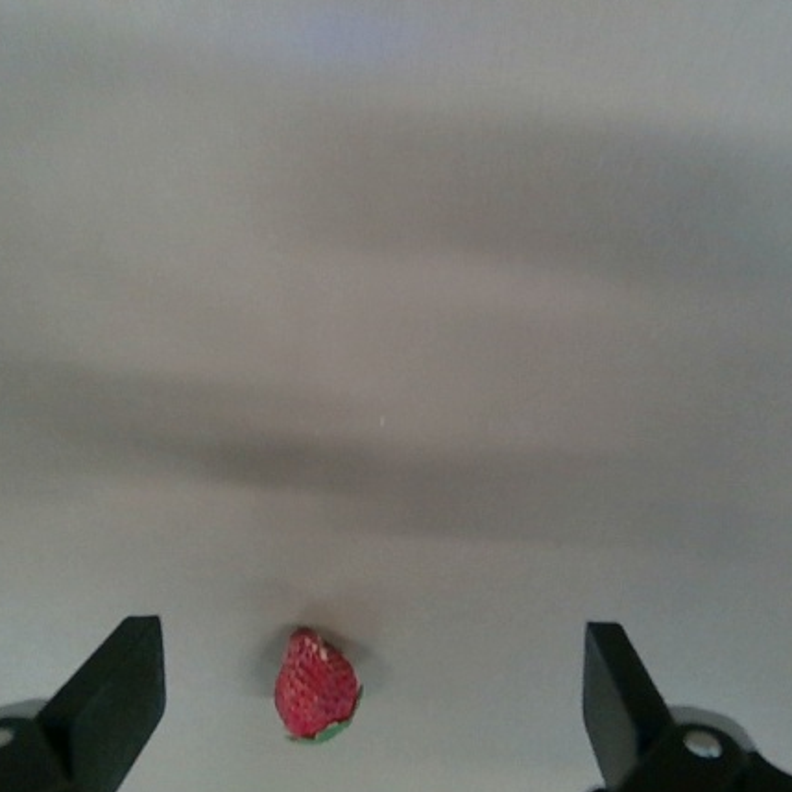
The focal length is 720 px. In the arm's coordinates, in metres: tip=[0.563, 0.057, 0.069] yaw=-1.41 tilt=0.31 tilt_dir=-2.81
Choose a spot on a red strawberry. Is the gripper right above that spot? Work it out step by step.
Red strawberry: at (318, 689)
Going straight down, the gripper lands at: (378, 462)
Offset right in the picture ≈ -0.023 m
Offset up in the picture ≈ -0.080 m
Picture right, in the arm's axes = (cos(yaw), sin(yaw)) = (cos(-1.41), sin(-1.41)) = (0.160, -0.987)
Picture up, in the arm's axes = (-sin(yaw), cos(yaw)) = (0.987, 0.160)
Move = offset right × picture right + offset up × picture up = -0.023 × (0.160, -0.987) + (-0.080) × (0.987, 0.160) = (-0.083, 0.010) m
Goal = tip + move = (0.563, 0.057) + (-0.083, 0.010) = (0.480, 0.067) m
Distance to move = √((-0.083)² + 0.010²) = 0.084 m
Lined up (within 0.02 m)? 0.084 ≥ 0.02, so no
